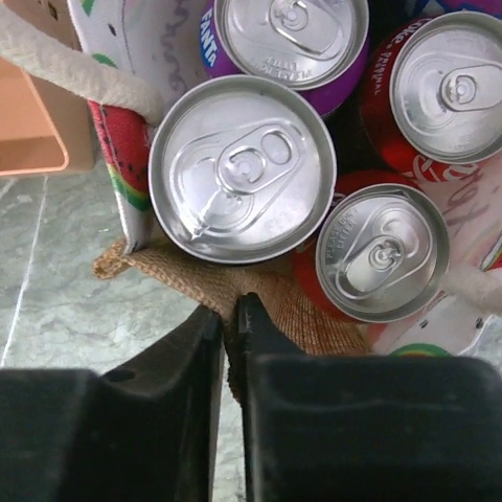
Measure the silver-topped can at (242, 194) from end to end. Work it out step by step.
True size ≈ 5.4 cm
Edge pixels: (242, 75), (242, 264)
Apparent size = 264 − 75 = 189 px
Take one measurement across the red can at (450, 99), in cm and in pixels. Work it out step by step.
True size ≈ 5.8 cm
Edge pixels: (394, 33), (496, 152)
Apparent size = √((496 − 394)² + (152 − 33)²) = 157 px
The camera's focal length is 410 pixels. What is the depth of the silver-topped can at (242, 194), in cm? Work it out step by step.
Depth = focal length × true size / apparent size = 410 × 5.4 / 189 = 11.7 cm
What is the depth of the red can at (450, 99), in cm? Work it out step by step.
Depth = focal length × true size / apparent size = 410 × 5.8 / 157 = 15.1 cm
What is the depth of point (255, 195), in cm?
11.7
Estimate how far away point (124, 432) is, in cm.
4.8
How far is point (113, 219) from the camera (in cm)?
26.4
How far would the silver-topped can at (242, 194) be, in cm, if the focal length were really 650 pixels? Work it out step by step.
Depth = focal length × true size / apparent size = 650 × 5.4 / 189 = 18.6 cm
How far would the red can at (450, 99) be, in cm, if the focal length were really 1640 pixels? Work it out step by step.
Depth = focal length × true size / apparent size = 1640 × 5.8 / 157 = 60.6 cm
